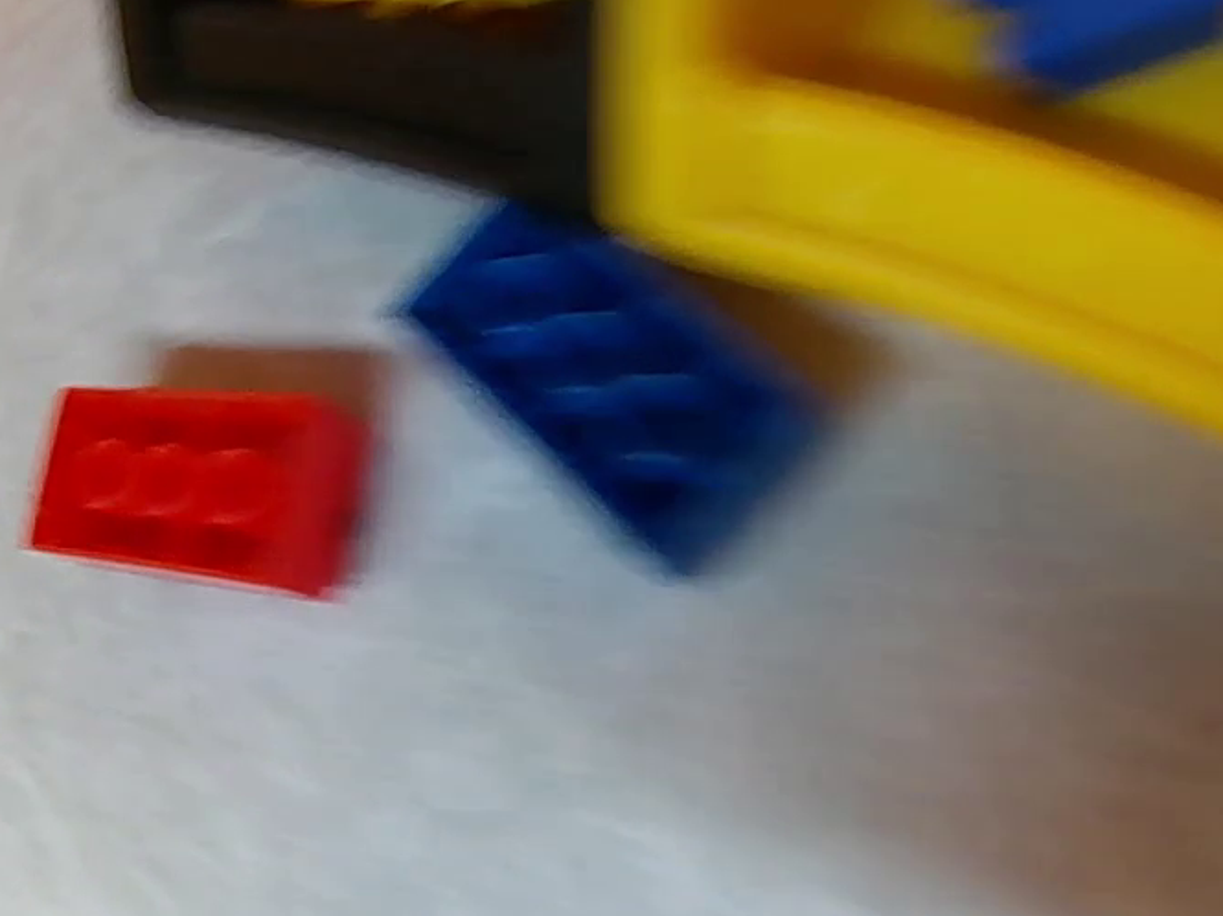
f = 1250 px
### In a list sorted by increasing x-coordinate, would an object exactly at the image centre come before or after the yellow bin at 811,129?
before

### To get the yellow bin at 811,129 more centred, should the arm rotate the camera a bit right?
yes

